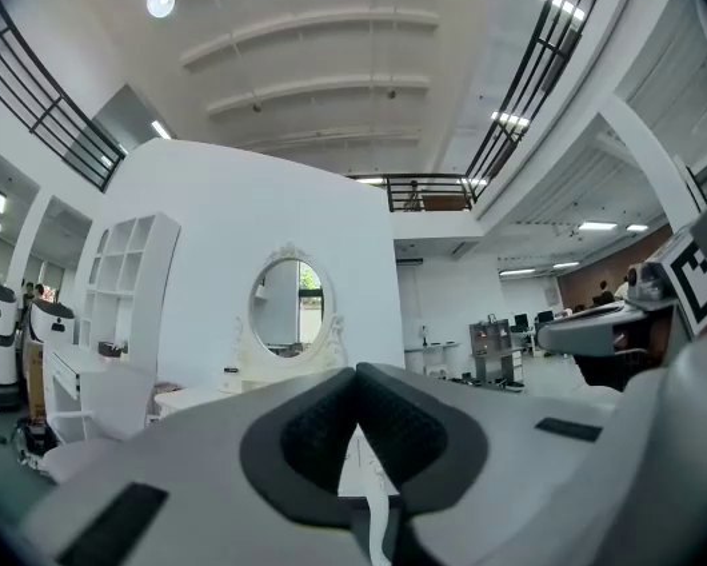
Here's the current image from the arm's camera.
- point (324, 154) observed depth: 16.3 ft
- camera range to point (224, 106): 10.6 ft
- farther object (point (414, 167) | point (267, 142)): Point (414, 167)
